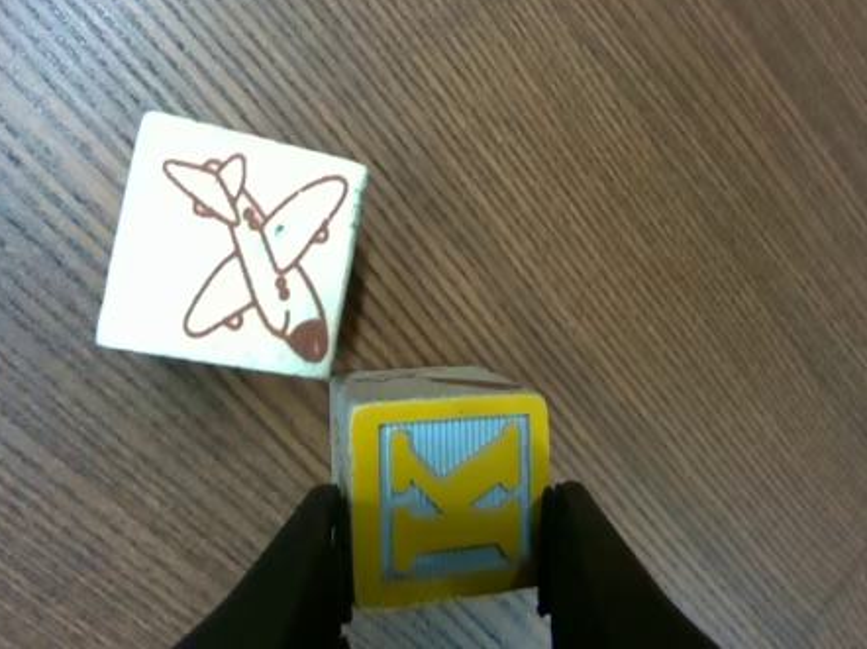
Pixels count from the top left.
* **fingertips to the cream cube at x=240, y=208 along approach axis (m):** 0.008
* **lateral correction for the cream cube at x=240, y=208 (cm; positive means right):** -2.6
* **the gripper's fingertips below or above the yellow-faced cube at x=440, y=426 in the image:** below
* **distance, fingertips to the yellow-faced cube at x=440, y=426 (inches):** 0.7
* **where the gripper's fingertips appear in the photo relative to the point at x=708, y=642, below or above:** above
